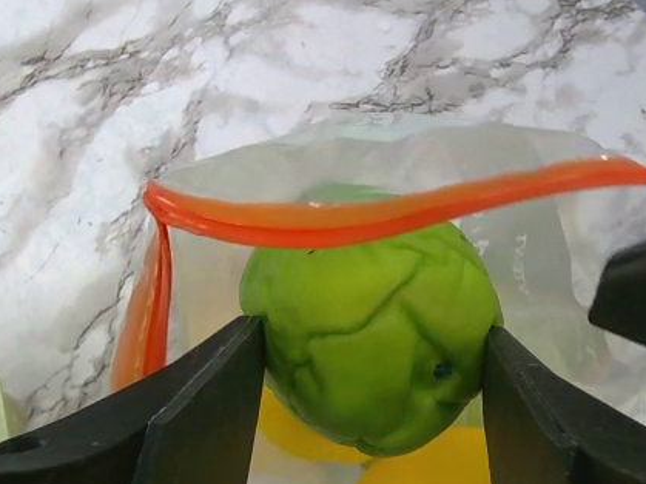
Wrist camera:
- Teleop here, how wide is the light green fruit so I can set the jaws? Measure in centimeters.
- To fit around the light green fruit, the fingers should spread 5.1 cm.
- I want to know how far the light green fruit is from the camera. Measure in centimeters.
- In this image, the depth of the light green fruit is roughly 12.9 cm.
